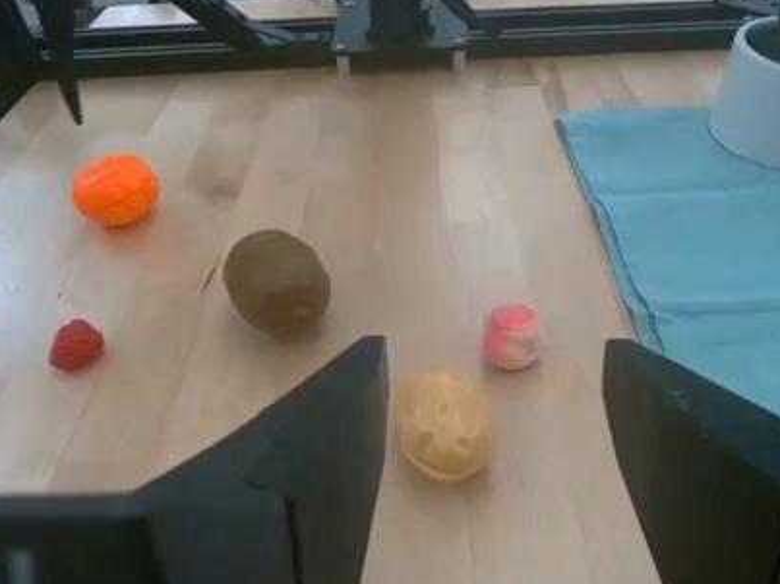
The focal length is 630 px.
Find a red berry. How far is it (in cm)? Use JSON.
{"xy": [78, 349], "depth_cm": 32.8}
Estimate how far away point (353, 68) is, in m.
0.591
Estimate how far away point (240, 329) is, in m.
0.353
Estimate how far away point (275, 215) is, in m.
0.429
